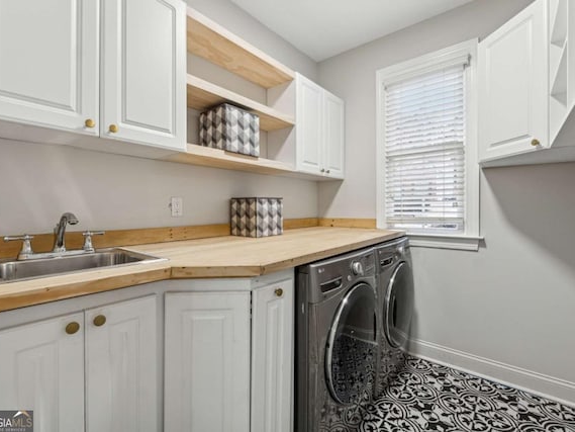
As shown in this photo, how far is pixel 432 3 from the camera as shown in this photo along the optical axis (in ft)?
6.95

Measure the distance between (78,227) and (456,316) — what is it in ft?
8.37

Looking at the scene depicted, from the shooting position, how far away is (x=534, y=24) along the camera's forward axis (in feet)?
4.87

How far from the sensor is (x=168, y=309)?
1.05m

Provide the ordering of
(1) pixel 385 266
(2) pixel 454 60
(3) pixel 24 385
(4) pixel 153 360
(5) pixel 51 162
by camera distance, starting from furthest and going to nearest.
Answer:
(2) pixel 454 60, (1) pixel 385 266, (5) pixel 51 162, (4) pixel 153 360, (3) pixel 24 385

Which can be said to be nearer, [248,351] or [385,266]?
[248,351]

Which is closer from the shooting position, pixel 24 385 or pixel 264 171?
pixel 24 385

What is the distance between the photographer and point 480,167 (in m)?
2.06

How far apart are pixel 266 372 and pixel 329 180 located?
83.0 inches

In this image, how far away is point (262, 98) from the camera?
2387mm

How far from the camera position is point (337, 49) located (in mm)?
2729

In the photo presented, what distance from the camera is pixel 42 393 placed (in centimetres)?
81

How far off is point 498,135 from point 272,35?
1.93 m

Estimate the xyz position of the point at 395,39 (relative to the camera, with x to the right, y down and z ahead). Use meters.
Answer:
(0.94, -1.53, 2.47)

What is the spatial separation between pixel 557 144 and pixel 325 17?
1828mm

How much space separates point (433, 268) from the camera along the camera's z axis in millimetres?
2285

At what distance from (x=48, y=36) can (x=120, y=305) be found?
1005 millimetres

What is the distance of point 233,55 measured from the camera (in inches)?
74.9

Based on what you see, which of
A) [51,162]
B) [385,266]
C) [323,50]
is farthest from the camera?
[323,50]

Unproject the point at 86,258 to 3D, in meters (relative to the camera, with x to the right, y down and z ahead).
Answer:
(-0.94, 0.20, 1.36)

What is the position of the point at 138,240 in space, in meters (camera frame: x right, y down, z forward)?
(-0.83, 0.14, 1.62)

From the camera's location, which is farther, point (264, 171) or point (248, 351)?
point (264, 171)

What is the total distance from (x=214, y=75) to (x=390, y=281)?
1860 mm
